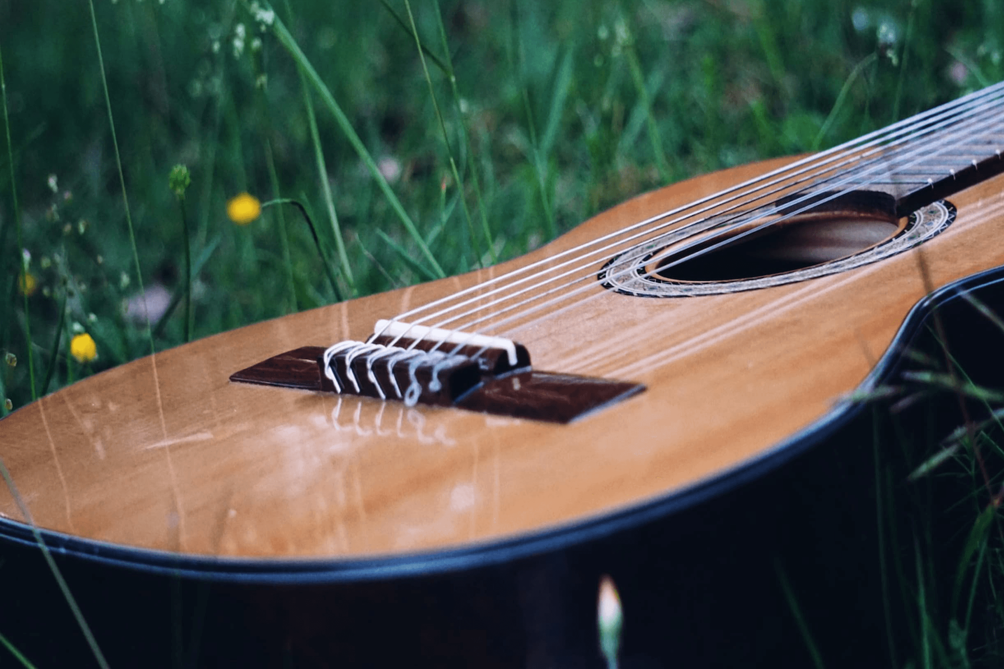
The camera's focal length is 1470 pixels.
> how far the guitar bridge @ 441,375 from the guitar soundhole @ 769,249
about 9.1 inches
